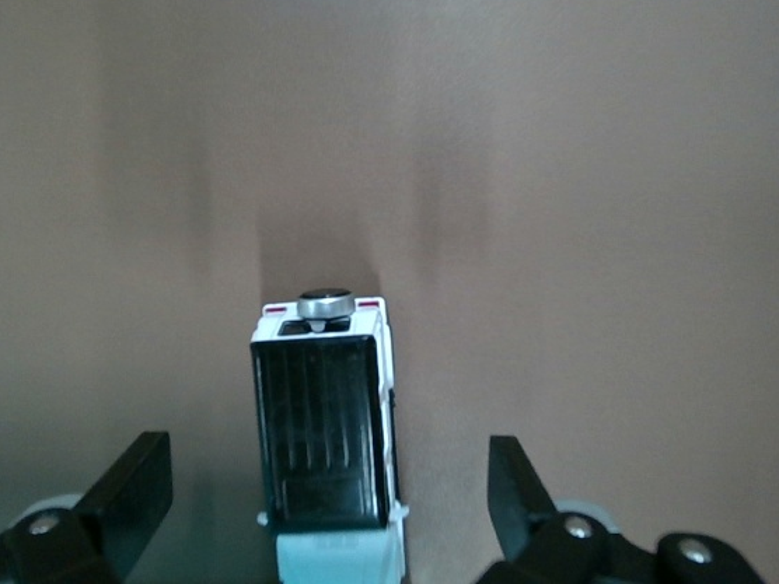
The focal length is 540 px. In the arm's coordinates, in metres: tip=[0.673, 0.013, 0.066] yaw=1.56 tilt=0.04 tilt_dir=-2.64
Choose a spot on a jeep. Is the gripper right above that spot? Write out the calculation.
Jeep: pixel (324, 436)
Going straight down, the gripper lands at: (337, 430)
Gap right in the picture ~ -0.005 m
Gap up in the picture ~ -0.002 m
Picture right, in the arm's axes = (cos(yaw), sin(yaw)) = (cos(1.56), sin(1.56)) = (0.011, 1.000)
Picture up, in the arm's axes = (-sin(yaw), cos(yaw)) = (-1.000, 0.011)
Move = gap right * picture right + gap up * picture up = -0.005 * (0.011, 1.000) + (-0.002) * (-1.000, 0.011) = (0.002, -0.005) m
Goal = tip + move = (0.673, 0.013) + (0.002, -0.005) = (0.675, 0.008) m
Distance to move = sqrt(0.002**2 + (-0.005)**2) = 0.005 m
Lined up (within 0.02 m)? 0.005 < 0.02, so yes
